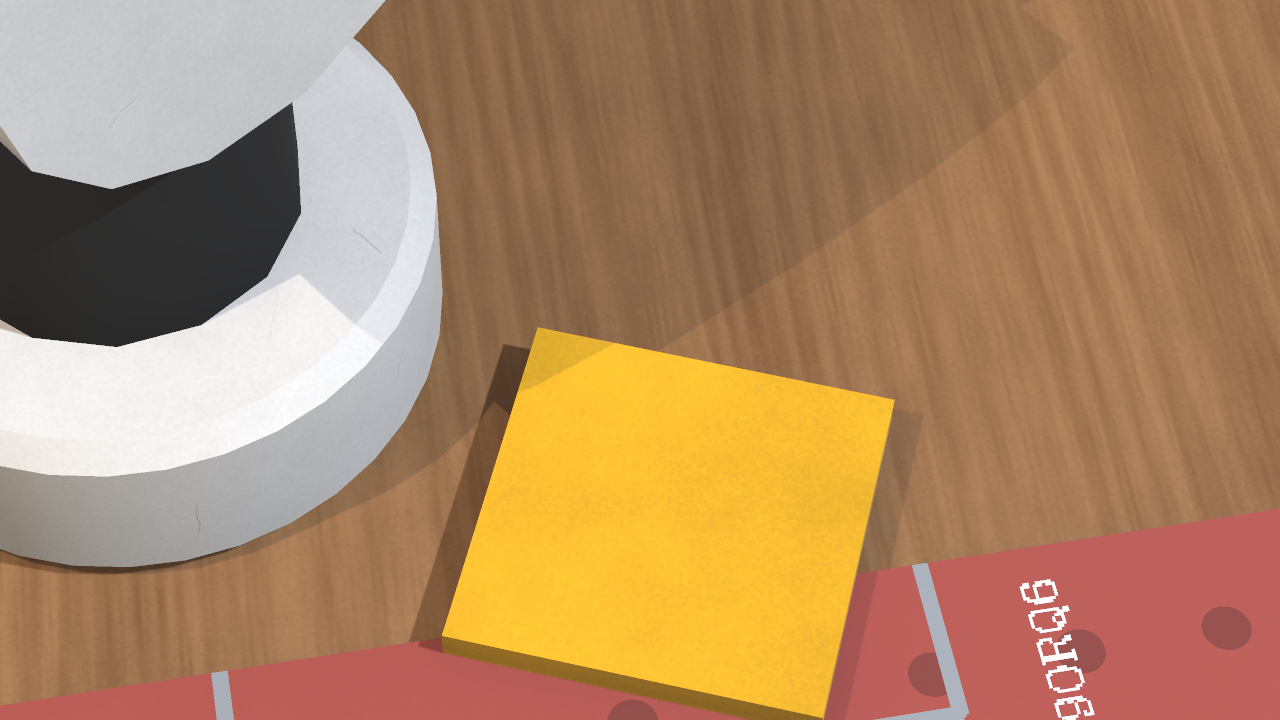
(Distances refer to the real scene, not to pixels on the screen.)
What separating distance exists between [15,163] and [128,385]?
4.7 centimetres

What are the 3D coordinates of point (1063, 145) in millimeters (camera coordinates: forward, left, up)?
(545, -76, 38)

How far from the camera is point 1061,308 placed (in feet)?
1.72

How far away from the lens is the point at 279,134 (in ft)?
1.53

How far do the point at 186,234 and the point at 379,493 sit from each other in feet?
0.21

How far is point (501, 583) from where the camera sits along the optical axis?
482 mm

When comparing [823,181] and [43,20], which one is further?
[823,181]

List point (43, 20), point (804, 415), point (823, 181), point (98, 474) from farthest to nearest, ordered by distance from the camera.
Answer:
point (823, 181)
point (804, 415)
point (98, 474)
point (43, 20)

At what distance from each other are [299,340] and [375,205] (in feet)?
0.09

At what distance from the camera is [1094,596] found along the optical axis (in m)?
0.49

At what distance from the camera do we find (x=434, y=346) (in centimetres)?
51.1

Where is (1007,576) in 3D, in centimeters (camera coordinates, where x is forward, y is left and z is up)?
(49.1, -5.9, -3.5)

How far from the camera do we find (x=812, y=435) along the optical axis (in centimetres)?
49.9

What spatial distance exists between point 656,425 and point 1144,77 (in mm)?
121

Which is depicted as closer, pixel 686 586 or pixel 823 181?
pixel 686 586

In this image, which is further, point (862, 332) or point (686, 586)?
point (862, 332)

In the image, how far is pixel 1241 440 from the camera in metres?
0.51

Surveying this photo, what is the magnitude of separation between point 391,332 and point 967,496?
9.9 cm

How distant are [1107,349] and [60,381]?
0.577ft

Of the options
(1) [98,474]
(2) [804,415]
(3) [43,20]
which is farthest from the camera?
(2) [804,415]

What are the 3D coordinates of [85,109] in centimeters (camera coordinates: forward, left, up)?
(39.7, 7.2, 3.3)

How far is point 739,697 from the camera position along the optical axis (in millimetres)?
471

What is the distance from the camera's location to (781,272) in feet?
1.73
